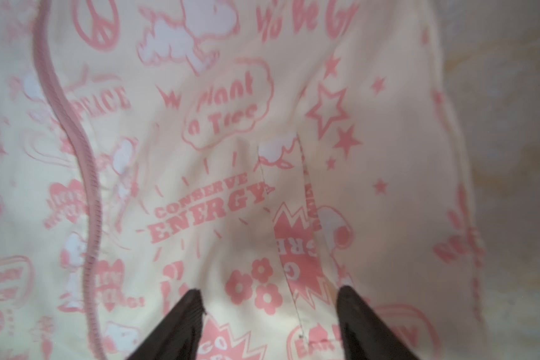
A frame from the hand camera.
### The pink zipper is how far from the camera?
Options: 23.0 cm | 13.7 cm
13.7 cm

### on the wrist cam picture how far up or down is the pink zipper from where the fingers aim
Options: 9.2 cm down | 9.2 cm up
9.2 cm up

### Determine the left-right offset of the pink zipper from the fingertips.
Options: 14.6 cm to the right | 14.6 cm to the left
14.6 cm to the left

